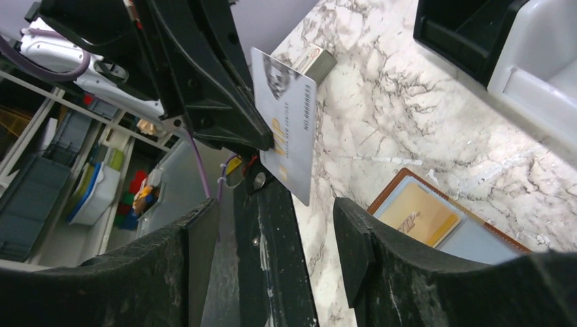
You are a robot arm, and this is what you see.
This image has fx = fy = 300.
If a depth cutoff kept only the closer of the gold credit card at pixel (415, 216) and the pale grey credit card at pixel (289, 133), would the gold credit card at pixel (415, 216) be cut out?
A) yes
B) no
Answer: A) yes
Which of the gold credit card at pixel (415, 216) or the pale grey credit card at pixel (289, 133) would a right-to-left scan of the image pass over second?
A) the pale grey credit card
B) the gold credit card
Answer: A) the pale grey credit card
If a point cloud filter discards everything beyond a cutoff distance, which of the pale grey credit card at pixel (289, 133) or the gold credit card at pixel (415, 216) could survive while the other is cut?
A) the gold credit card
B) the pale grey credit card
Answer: B) the pale grey credit card
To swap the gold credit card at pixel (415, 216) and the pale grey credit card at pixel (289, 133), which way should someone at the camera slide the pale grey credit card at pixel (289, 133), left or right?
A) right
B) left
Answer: A) right
